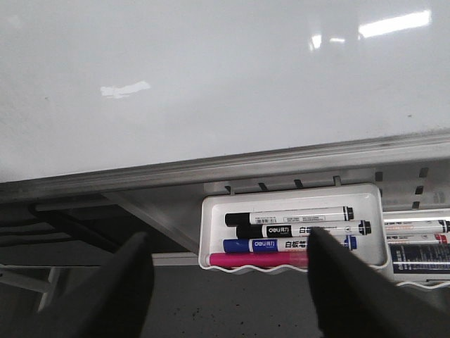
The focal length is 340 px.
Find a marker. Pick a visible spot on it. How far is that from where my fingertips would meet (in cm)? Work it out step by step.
Where the fingertips would meet: pixel (229, 255), depth ≈ 11.7 cm
Marker: pixel (335, 214), depth ≈ 36.9 cm
Ahead = object depth - fingertip depth = 36.9 - 11.7 = 25.2 cm
Right of the fingertips ≈ 11.4 cm
Down from the fingertips ≈ 2.4 cm
Straight-line distance = √(ahead² + right² + down²) = √(25.2² + 11.4² + 2.4²) = 27.8 cm
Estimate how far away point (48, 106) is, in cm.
28.9
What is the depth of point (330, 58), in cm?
21.4
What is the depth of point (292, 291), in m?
1.026
